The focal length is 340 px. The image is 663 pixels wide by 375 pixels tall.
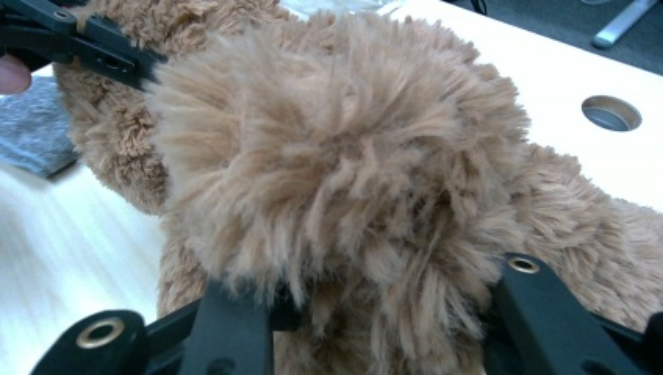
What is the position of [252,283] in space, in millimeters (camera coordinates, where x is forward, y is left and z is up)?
(65, 15, -19)

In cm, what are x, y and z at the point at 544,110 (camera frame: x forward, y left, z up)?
(32.9, -20.9, 7.5)

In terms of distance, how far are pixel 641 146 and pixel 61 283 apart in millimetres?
494

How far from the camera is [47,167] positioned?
1.032 ft

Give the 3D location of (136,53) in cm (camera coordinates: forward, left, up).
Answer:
(15.1, 8.7, 6.0)

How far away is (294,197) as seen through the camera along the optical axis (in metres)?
0.066

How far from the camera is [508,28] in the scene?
16.17 inches

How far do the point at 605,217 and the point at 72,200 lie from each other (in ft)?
1.228

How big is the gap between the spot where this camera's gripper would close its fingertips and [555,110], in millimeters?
312

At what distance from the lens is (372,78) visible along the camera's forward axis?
0.237 ft

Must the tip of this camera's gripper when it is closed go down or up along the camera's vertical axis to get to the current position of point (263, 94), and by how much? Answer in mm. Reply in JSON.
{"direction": "up", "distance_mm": 26}

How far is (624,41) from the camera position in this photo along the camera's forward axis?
1367 mm

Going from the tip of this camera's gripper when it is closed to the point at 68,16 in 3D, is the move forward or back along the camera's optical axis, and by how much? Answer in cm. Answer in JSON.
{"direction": "forward", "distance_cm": 3.1}

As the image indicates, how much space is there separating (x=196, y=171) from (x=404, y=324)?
0.052 meters

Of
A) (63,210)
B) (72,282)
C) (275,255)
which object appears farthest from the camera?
(63,210)

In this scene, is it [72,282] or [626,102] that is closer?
[72,282]

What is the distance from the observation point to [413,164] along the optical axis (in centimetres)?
6.8

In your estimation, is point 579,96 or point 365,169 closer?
point 365,169

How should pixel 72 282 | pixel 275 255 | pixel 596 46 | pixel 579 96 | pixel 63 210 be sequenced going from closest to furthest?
pixel 275 255, pixel 72 282, pixel 63 210, pixel 579 96, pixel 596 46

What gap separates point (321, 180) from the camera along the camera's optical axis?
6.6 cm

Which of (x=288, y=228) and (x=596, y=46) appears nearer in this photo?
(x=288, y=228)

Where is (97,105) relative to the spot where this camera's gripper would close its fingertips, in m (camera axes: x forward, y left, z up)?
(0.054, 0.124, 0.047)

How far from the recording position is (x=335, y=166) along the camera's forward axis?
0.066 m

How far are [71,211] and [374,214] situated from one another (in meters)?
0.332

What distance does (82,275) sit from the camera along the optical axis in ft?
0.856

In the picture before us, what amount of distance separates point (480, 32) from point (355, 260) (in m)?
0.437

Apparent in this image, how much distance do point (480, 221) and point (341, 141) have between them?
0.035 metres
